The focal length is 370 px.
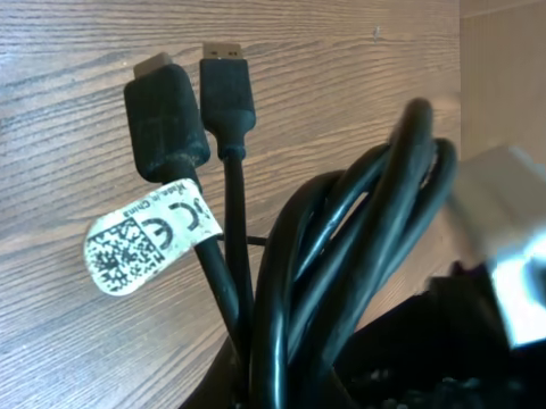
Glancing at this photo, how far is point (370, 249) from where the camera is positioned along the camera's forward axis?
0.228 ft

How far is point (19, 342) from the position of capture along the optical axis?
0.28 meters

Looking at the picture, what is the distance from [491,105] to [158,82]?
896mm

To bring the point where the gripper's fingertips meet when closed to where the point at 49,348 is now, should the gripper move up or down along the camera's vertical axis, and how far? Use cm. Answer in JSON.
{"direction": "down", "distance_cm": 8.0}

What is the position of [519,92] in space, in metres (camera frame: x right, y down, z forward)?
(0.520, -0.237, 0.763)

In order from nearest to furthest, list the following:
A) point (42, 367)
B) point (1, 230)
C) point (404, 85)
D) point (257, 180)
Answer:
point (1, 230)
point (42, 367)
point (257, 180)
point (404, 85)

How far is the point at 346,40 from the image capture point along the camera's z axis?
51.7 cm

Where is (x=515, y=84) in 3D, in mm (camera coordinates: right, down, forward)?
(513, -253, 763)

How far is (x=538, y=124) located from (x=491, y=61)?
0.17m

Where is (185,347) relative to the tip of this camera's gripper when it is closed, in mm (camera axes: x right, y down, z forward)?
(-91, 114, 288)

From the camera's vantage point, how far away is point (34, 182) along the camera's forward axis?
0.28 m

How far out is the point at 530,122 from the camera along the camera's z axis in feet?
2.52

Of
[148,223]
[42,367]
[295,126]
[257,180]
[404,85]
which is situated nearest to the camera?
[148,223]

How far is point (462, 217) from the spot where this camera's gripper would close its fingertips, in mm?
60

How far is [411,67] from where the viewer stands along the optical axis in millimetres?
656

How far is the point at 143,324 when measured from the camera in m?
0.35

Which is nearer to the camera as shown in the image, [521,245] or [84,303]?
[521,245]

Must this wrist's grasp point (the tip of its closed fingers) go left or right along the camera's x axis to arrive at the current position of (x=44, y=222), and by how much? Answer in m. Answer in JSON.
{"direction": "left", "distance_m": 0.174}

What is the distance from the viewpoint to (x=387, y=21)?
0.59 metres

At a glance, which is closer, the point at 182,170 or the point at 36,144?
the point at 182,170

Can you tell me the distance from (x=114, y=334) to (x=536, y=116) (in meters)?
0.87

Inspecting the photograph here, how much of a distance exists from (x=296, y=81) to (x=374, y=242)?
41.8cm

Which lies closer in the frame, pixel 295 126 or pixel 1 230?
pixel 1 230

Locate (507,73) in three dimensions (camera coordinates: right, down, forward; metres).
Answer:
(0.498, -0.278, 0.767)

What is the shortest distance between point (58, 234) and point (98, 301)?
0.221ft

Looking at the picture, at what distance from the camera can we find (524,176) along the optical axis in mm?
96

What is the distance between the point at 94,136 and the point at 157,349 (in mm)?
207
